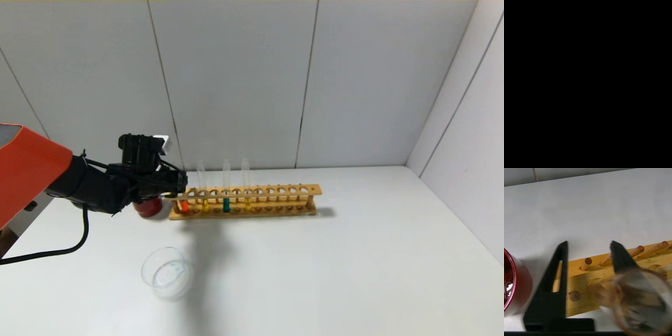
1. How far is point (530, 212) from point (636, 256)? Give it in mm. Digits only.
183
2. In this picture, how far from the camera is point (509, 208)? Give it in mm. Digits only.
245
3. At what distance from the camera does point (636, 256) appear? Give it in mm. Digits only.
175
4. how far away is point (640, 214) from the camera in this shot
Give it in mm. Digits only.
269
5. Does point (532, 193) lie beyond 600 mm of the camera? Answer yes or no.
no
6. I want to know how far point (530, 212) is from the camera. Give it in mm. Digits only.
247
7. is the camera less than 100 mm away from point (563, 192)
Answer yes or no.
no
